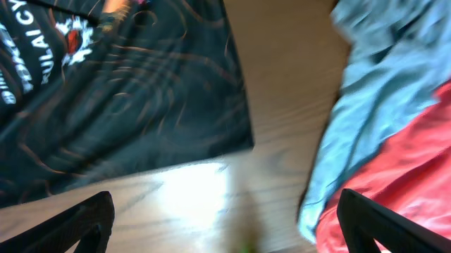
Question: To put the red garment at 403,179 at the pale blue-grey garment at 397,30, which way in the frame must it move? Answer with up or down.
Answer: up

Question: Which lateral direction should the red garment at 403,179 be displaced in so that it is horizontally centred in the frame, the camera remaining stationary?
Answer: left

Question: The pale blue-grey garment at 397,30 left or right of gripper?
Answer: right

